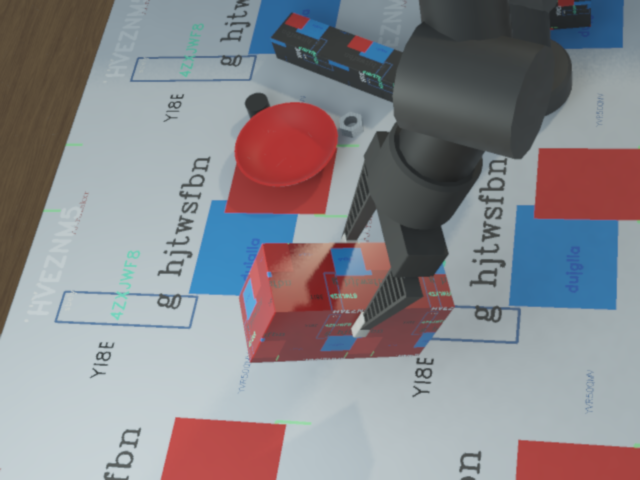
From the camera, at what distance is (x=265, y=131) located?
4.447 feet

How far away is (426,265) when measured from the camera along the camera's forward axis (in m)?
0.886

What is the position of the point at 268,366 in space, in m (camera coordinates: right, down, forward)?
(-0.053, 0.131, 1.193)

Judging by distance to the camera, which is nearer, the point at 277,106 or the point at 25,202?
the point at 277,106

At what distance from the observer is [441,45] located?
0.775 metres

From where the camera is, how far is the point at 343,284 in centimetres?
99.7

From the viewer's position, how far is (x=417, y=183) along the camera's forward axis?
83.6 cm

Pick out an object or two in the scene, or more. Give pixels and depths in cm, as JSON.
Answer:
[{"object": "cap", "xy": [256, 103], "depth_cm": 136.3}, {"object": "nut", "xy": [349, 120], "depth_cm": 134.4}]

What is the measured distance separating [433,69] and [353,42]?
0.608 metres

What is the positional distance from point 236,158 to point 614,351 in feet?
1.557

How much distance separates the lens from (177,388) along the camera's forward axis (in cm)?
120.0

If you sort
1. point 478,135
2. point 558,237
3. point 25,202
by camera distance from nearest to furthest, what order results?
point 478,135
point 558,237
point 25,202

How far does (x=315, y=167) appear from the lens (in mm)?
1314

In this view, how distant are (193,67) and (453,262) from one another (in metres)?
0.449

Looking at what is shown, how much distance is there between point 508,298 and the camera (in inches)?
46.49

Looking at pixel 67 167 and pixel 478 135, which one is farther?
pixel 67 167

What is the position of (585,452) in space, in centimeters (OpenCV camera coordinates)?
(24.7, 19.8, 107.6)

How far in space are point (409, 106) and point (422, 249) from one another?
5.20 inches
